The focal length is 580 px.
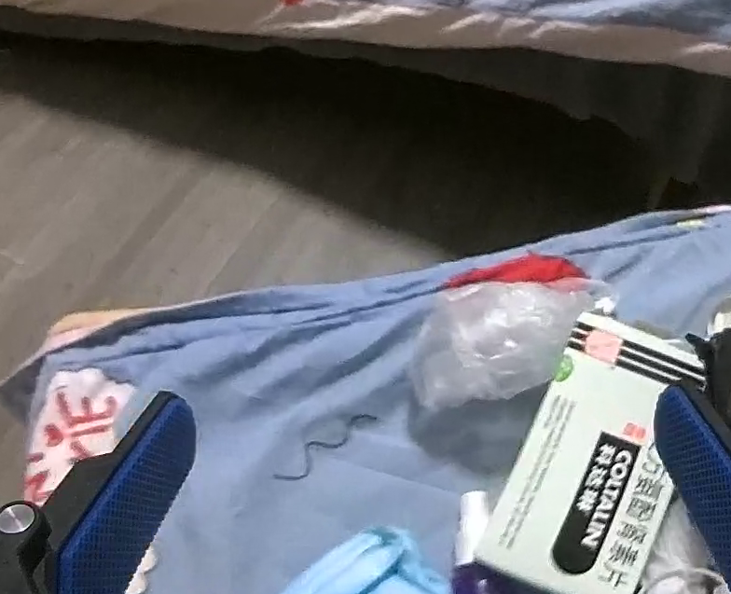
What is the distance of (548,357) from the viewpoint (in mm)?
262

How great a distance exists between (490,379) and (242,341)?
13.7 cm

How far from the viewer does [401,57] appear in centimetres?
64.0

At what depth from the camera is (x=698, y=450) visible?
8.8 cm

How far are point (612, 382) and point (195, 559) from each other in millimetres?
215

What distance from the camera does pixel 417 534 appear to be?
266 mm

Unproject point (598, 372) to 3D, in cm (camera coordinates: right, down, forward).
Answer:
(10.5, 3.6, 24.7)

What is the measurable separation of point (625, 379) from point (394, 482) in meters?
0.124

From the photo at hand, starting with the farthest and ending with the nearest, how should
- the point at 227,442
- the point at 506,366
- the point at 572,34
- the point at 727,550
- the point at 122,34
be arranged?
the point at 122,34 > the point at 572,34 > the point at 227,442 > the point at 506,366 > the point at 727,550

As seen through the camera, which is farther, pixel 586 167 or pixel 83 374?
pixel 586 167

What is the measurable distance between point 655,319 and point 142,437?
31.9 cm

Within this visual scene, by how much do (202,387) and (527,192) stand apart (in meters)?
0.556

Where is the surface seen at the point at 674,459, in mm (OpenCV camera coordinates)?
(59, 33, 97)

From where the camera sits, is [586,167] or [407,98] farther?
[407,98]

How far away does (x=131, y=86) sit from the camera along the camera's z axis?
903mm

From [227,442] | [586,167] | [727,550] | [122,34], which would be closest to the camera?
[727,550]

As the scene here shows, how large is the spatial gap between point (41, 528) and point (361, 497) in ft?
0.728

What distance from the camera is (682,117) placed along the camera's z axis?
515mm

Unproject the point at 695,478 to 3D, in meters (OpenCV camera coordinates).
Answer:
(0.059, 0.035, 0.089)

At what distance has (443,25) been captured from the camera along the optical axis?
1.712ft

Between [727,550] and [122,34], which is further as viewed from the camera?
[122,34]

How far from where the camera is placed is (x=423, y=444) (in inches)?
11.55

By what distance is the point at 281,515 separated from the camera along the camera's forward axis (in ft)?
0.885
